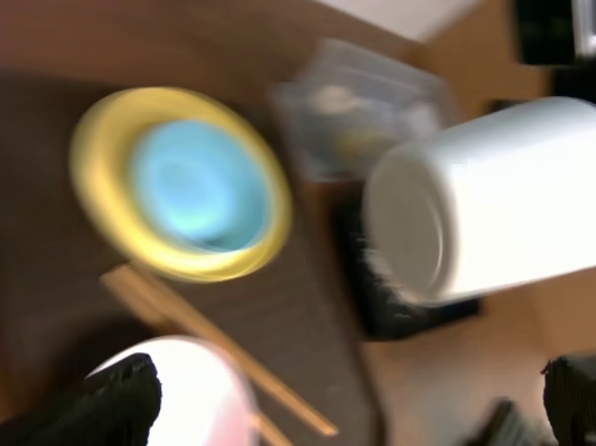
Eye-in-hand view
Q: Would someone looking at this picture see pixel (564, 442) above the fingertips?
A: no
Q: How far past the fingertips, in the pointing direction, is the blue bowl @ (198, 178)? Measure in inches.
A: 11.1 in
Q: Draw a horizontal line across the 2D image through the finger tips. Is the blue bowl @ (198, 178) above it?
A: yes
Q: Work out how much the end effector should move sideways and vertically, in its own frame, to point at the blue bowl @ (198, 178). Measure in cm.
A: 13.4 cm to the left, 4.9 cm down
